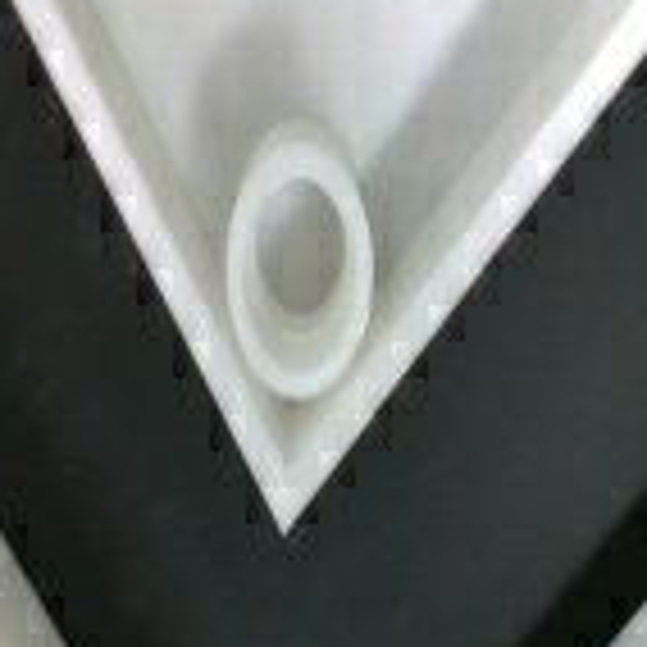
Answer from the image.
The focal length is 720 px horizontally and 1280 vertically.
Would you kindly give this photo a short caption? White ring inside a pointed corner
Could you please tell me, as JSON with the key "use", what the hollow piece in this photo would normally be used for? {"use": "holding or receiving something that fits inside it"}
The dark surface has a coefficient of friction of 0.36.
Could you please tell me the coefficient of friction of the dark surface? The dark surface's coefficient of friction is 0.36.
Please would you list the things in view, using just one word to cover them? Parts
What's the camera's distance to the round socket at (302, 257)? No need to be exact. Reply in plain English. The estimated depth of the round socket at (302, 257) from the camera is 0.18 meters.
Find the distance between the surface at (207, 280) and the camera. No need to be exact. Reply in plain English. The surface at (207, 280) has a depth from the camera of 0.16 meters.
